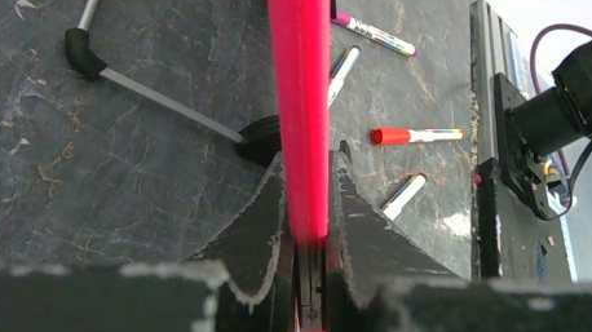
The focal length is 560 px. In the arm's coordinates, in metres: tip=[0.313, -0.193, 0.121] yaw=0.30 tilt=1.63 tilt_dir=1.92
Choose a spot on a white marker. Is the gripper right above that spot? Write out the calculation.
White marker: pixel (412, 186)
Spot straight below the gripper: (118, 304)
Offset right in the picture: about 0.192 m
Offset up in the picture: about 0.140 m
Picture right, in the arm's axes = (cos(yaw), sin(yaw)) = (cos(0.30), sin(0.30)) = (0.955, 0.296)
Picture up, in the arm's axes = (-sin(yaw), cos(yaw)) = (-0.296, 0.955)
Move = offset right * picture right + offset up * picture up = 0.192 * (0.955, 0.296) + 0.140 * (-0.296, 0.955) = (0.142, 0.191) m
New position = tip + move = (0.313, -0.193) + (0.142, 0.191) = (0.455, -0.002) m
Length of the move = sqrt(0.142^2 + 0.191^2) = 0.238 m
Lined up (within 0.02 m)? 0.238 >= 0.02, so no
